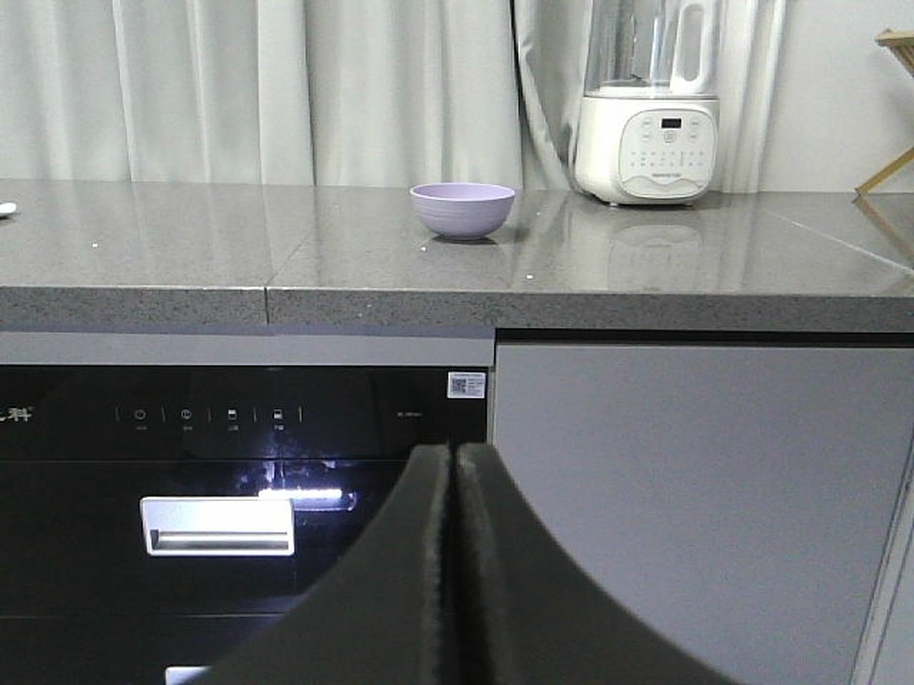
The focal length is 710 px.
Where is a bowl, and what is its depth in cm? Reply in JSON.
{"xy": [463, 209], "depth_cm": 85.0}
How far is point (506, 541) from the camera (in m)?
0.085
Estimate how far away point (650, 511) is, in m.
0.803
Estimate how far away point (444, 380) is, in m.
0.745
